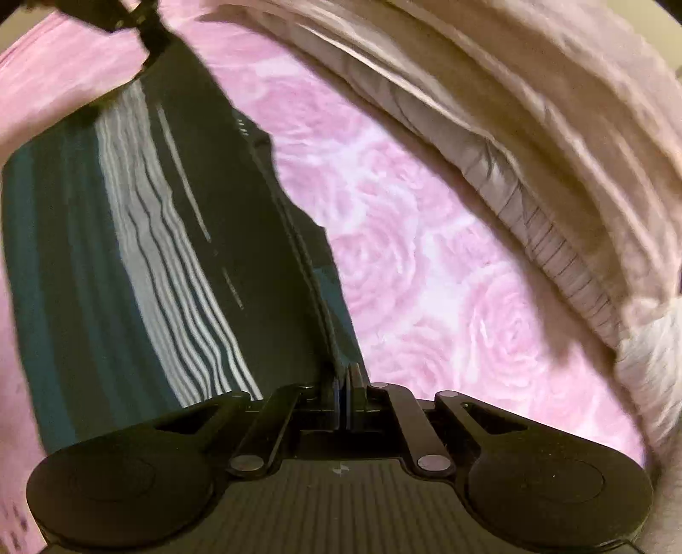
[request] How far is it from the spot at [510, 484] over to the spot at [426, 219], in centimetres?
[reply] 20.8 centimetres
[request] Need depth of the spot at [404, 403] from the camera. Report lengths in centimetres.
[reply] 8.0 centimetres
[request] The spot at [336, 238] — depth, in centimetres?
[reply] 21.3 centimetres
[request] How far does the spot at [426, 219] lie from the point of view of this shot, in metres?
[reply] 0.228 metres
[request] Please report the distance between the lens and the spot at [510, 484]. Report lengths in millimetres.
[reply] 44 millimetres
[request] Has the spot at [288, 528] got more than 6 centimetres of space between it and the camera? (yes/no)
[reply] no
